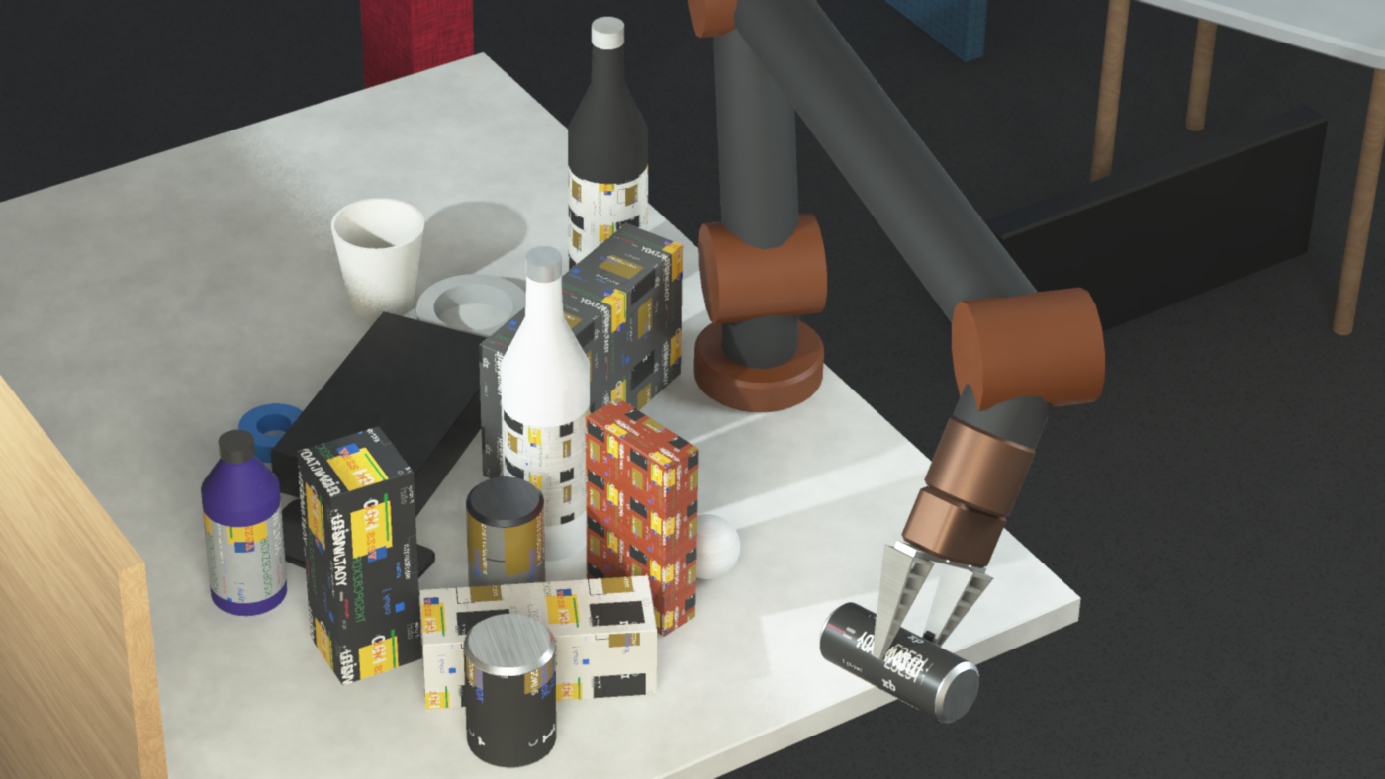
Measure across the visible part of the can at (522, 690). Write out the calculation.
True span ≈ 7.2 cm
Edge pixels: (464, 691), (554, 690)
Span in pixels = √((554 - 464)² + (691 - 690)²) = 90 px
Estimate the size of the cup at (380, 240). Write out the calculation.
True span ≈ 11.3 cm
Edge pixels: (374, 199), (391, 312)
Span in pixels = √((391 - 374)² + (312 - 199)²) = 114 px
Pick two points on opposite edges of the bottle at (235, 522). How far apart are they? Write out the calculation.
True span ≈ 6.6 cm
Edge pixels: (203, 525), (281, 519)
Span in pixels = √((281 - 203)² + (525 - 519)²) = 78 px
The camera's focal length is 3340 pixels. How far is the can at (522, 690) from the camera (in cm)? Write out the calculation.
Distance = focal length × true span / span in pixels = 3340 × 7.2 / 90 = 267.2 cm
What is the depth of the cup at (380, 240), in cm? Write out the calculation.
Distance = focal length × true span / span in pixels = 3340 × 11.3 / 114 = 331.1 cm
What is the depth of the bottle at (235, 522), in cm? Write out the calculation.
Distance = focal length × true span / span in pixels = 3340 × 6.6 / 78 = 282.6 cm
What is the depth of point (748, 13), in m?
2.934
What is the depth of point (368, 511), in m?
2.711
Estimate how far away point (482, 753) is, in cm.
272.6
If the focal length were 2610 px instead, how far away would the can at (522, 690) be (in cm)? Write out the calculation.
Distance = focal length × true span / span in pixels = 2610 × 7.2 / 90 = 208.8 cm
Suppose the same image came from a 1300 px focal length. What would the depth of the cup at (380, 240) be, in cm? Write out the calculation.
Distance = focal length × true span / span in pixels = 1300 × 11.3 / 114 = 128.9 cm
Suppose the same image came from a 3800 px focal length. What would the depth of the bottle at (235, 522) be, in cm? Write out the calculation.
Distance = focal length × true span / span in pixels = 3800 × 6.6 / 78 = 321.5 cm
